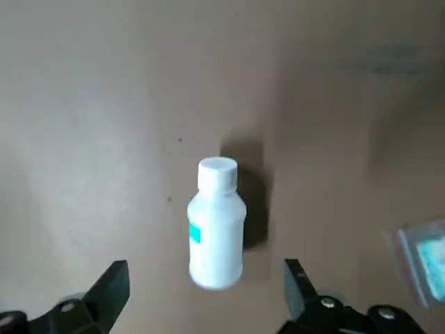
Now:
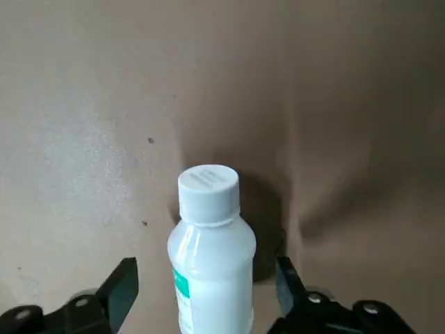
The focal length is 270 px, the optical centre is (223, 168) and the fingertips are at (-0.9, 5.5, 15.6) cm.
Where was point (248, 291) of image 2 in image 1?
[239, 247]
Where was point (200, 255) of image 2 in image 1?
[208, 213]
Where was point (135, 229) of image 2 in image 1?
[162, 203]
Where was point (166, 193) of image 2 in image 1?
[187, 177]
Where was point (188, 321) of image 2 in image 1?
[196, 263]
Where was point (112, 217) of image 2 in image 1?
[147, 193]
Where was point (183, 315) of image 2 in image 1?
[193, 259]
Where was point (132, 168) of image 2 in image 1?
[164, 158]
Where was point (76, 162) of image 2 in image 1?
[125, 150]
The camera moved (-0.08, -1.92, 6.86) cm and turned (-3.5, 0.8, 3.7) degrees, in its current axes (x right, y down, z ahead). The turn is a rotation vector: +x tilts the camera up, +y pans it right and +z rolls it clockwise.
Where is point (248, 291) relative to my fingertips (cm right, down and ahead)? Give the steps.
Match in image 1: (239, 247)
Lens distortion: small
Without the rotation = (239, 247) rotated by (3.5, -0.8, -3.7) degrees = (239, 228)
Disparity in y = 228 - 291 = -63 px
Pixels from centre = 228 - 168 = 60 px
Depth = (focal length * move down - pixels from centre * move ahead) / disparity = (270 * (-1.92) - 60 * 6.86) / (-63) = (-518.4 - 411.6) / (-63) = -930 / (-63) = 14.8 cm
Right of the camera = (x - centre x) * depth / focal length = (248 - 223) * 14.8 / 270 = 1.4 cm
Down from the camera = (y - centre y) * depth / focal length = (291 - 168) * 14.8 / 270 = 6.7 cm
From the fingertips = (right, down, depth) - fingertips = (1.4, 6.7, 14.8) - (-0.9, 5.5, 15.6) = (2.3, 1.2, -0.8) cm
Is that point where the fingertips would close? maybe
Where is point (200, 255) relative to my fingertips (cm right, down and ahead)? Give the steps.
Match in image 1: (208, 213)
Lens distortion: small
Without the rotation = (208, 213) rotated by (3.5, -0.8, -3.7) degrees = (207, 197)
Disparity in y = 197 - 255 = -58 px
Pixels from centre = 197 - 168 = 29 px
Depth = (focal length * move down - pixels from centre * move ahead) / disparity = (270 * (-1.92) - 29 * 6.86) / (-58) = (-518.4 - 198.94) / (-58) = -717.34 / (-58) = 12.4 cm
Right of the camera = (x - centre x) * depth / focal length = (200 - 223) * 12.4 / 270 = -1.1 cm
Down from the camera = (y - centre y) * depth / focal length = (255 - 168) * 12.4 / 270 = 4.0 cm
From the fingertips = (right, down, depth) - fingertips = (-1.1, 4.0, 12.4) - (-0.9, 5.5, 15.6) = (-0.2, -1.5, -3.2) cm
Is that point where the fingertips would close? maybe
